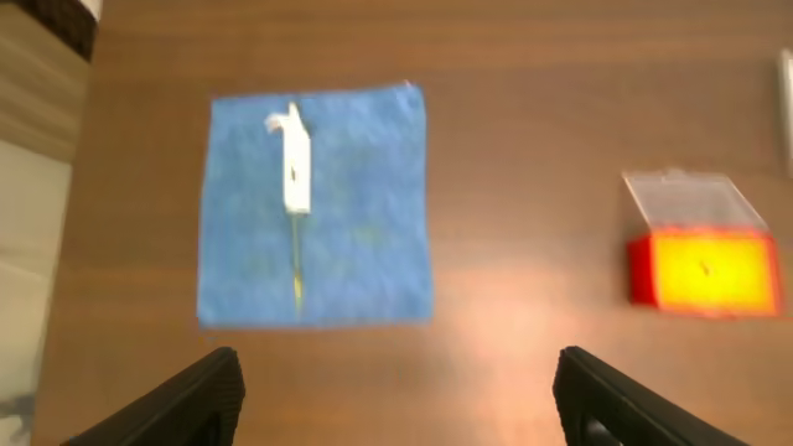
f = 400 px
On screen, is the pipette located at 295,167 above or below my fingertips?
above

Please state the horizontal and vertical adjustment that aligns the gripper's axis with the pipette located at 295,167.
left by 14.4cm / down by 9.0cm

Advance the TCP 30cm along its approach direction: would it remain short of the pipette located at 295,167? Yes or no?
yes

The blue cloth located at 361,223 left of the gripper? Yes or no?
yes

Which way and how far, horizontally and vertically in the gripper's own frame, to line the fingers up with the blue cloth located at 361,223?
left by 5.9cm / down by 15.5cm

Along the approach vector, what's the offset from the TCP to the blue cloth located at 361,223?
38.6cm

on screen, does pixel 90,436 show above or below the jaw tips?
below

